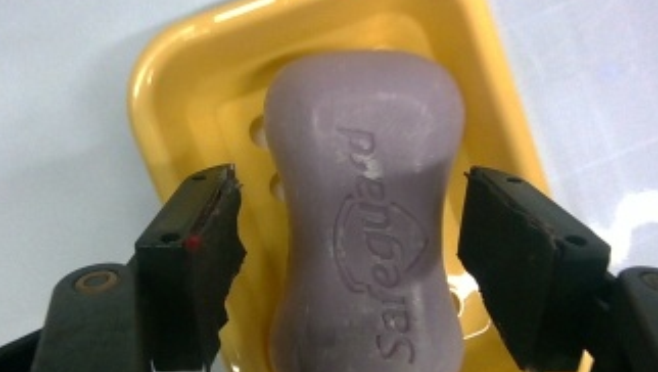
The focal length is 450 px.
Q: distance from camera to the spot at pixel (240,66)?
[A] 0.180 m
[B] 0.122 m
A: B
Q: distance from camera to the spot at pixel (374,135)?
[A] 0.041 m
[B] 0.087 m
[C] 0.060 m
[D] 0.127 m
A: B
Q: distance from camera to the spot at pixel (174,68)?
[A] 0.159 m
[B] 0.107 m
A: B
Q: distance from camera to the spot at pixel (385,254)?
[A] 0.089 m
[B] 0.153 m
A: A
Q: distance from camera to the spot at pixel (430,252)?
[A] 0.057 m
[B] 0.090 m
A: B
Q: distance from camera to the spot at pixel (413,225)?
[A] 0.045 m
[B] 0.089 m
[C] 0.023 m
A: B
